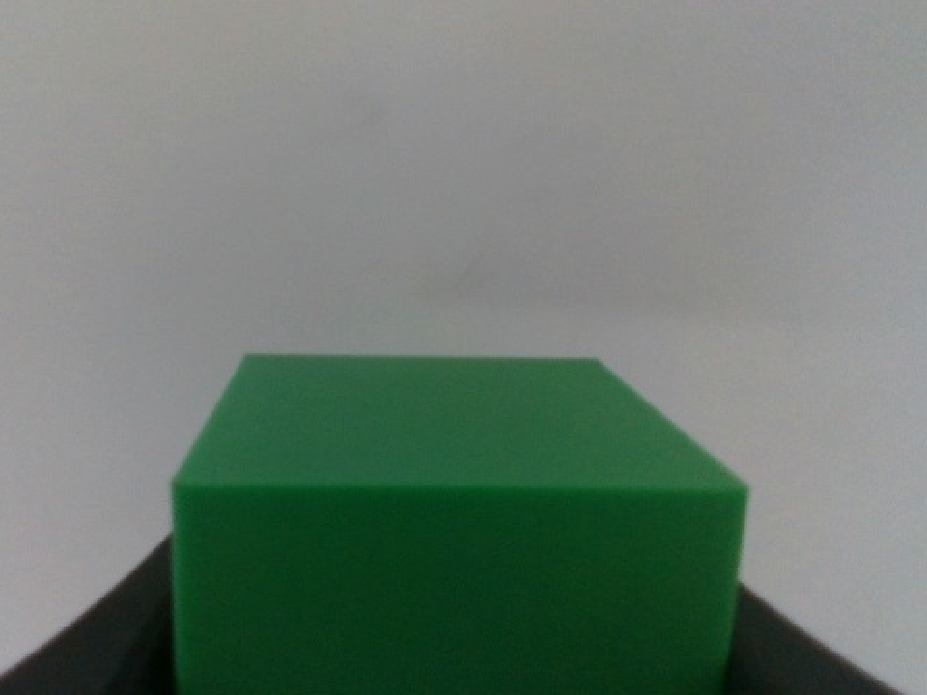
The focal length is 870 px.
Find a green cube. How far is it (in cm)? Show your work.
Pixel: (458, 524)
Endpoints: (174, 525), (740, 525)
Apparent size = 740 - 174 = 566 px
Physical size ≈ 5.1 cm
Depth = focal length * physical size / apparent size = 870 * 5.1 / 566 = 7.8 cm
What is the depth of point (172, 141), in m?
0.170
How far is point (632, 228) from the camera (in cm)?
17.7
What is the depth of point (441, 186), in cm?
17.4
